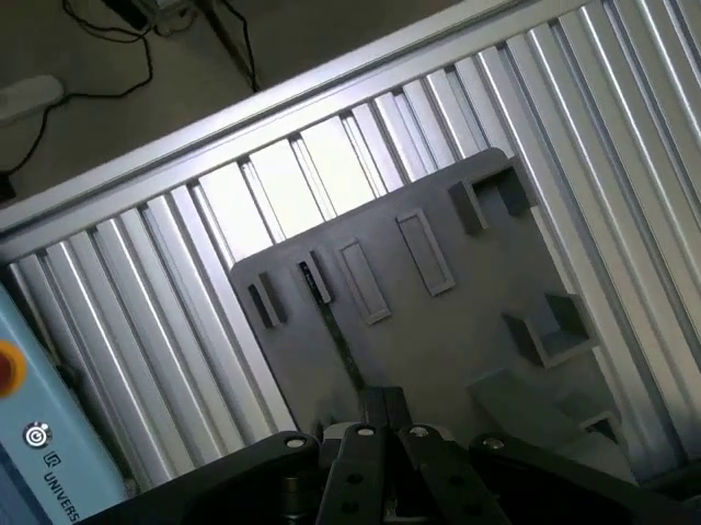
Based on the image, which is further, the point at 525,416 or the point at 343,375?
the point at 343,375

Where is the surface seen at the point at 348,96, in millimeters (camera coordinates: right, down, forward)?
(-1, -121, 303)

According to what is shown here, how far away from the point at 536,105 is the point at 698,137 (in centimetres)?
11.8

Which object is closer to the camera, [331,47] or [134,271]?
[134,271]

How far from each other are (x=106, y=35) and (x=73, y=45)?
0.092 meters

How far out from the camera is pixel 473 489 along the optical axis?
8.0cm

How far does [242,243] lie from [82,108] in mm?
1138

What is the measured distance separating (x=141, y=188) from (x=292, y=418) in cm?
19.6

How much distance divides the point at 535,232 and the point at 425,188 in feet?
0.268

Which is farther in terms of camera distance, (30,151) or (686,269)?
(30,151)

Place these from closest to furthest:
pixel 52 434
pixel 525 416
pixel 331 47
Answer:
pixel 525 416 < pixel 52 434 < pixel 331 47

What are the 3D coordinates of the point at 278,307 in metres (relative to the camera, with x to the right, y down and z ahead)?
(-0.047, 0.027, 0.288)

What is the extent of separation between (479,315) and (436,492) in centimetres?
22.8

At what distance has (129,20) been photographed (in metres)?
1.110

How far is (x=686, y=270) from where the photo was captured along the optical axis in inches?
11.94

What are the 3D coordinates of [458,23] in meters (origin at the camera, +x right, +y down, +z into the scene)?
(0.077, -0.173, 0.302)

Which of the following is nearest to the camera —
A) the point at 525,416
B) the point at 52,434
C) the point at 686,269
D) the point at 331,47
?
the point at 525,416

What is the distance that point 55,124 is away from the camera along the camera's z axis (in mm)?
1149

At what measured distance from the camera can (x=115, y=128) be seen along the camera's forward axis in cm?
114.7

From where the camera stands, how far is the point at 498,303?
29.5cm

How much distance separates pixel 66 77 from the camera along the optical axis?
3.765ft

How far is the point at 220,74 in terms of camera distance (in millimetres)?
1143

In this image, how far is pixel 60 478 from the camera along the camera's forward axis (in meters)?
0.269
